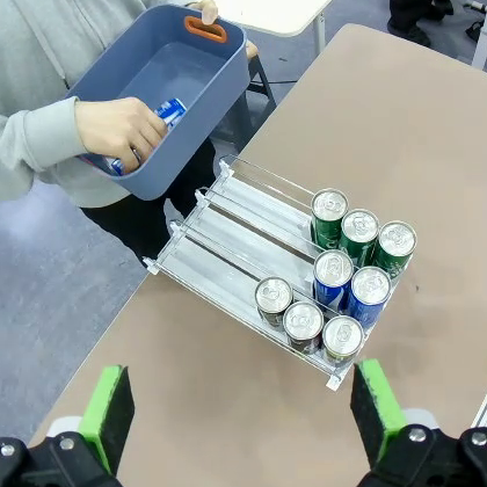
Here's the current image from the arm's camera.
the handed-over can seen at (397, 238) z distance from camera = 21 in
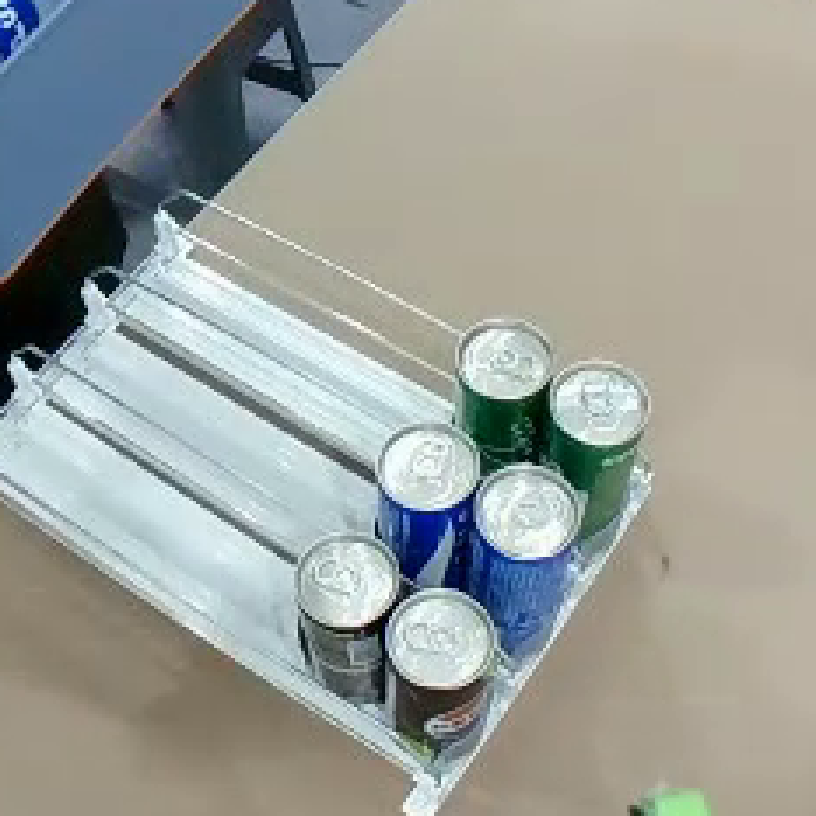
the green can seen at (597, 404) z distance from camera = 25 in
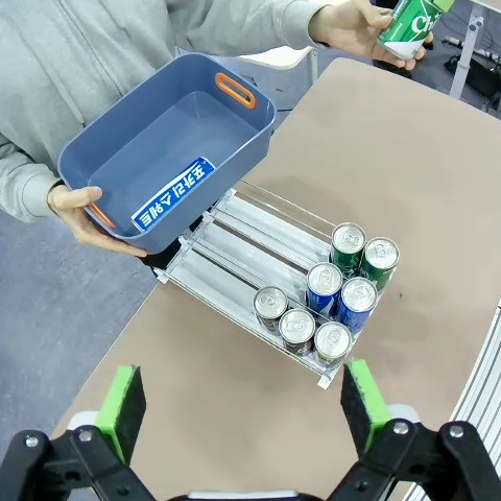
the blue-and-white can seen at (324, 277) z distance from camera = 21 in
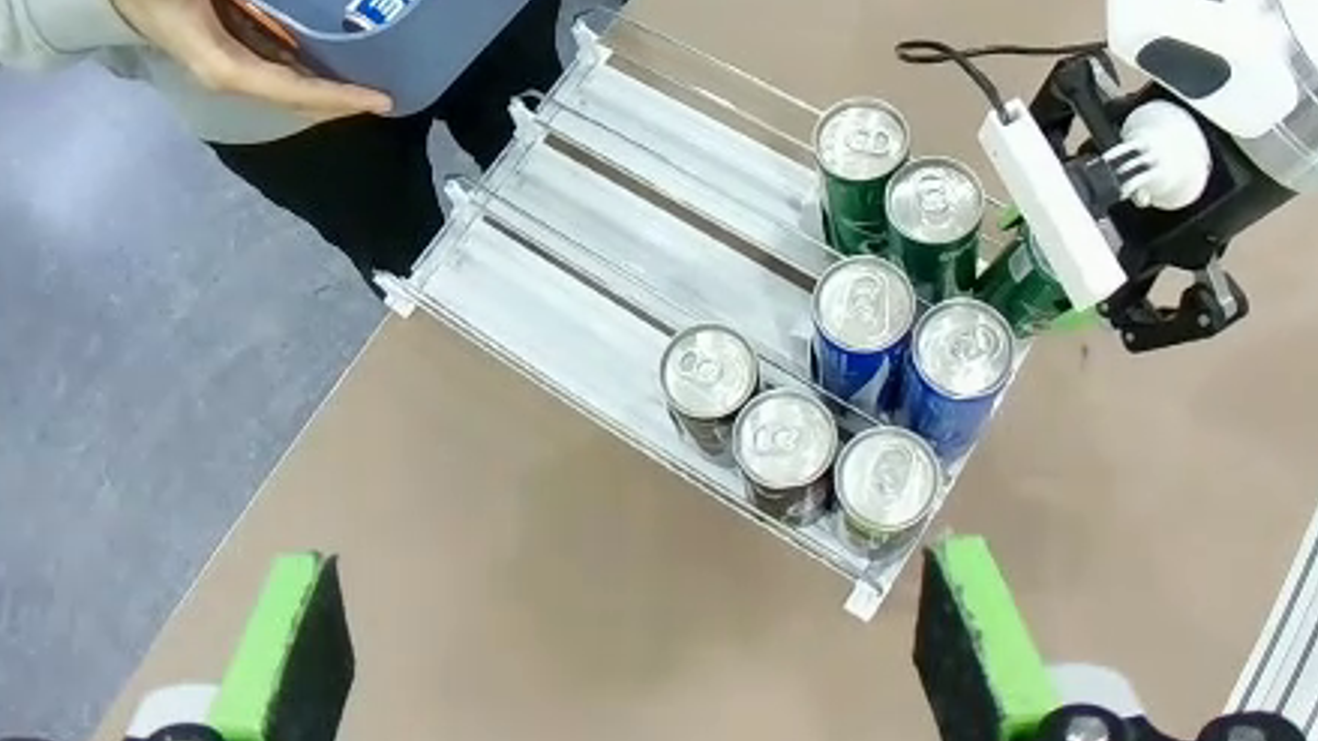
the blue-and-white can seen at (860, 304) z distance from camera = 21 in
